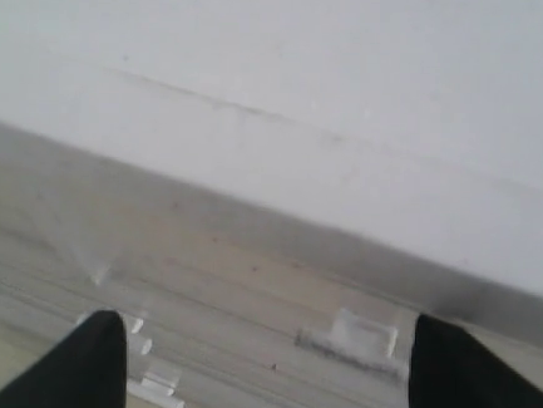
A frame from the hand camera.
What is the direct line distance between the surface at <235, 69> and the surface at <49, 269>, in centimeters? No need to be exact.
13 cm
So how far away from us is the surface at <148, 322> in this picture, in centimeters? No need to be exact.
22 cm
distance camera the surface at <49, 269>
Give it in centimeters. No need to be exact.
22 cm
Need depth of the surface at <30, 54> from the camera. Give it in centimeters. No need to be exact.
13 cm
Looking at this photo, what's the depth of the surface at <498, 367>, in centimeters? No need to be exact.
10 cm
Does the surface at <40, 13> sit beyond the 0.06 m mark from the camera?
Yes
